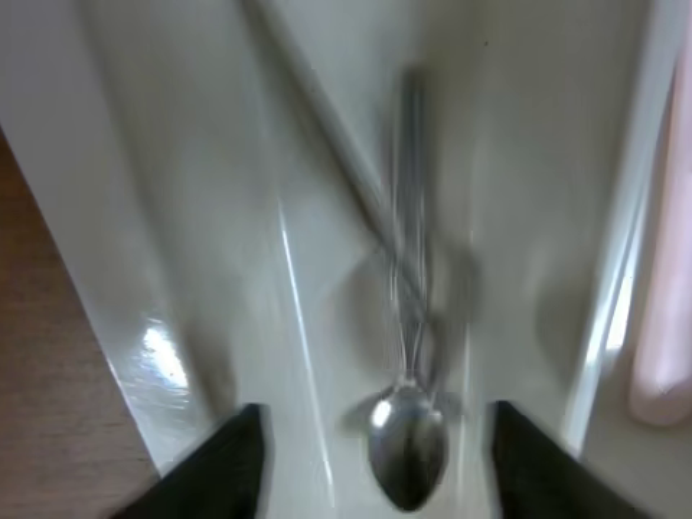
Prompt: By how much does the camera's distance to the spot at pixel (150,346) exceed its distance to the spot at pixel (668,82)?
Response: 0.050 meters

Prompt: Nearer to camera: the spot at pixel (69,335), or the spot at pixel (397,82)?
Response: the spot at pixel (397,82)

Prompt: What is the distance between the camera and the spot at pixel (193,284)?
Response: 0.138 meters

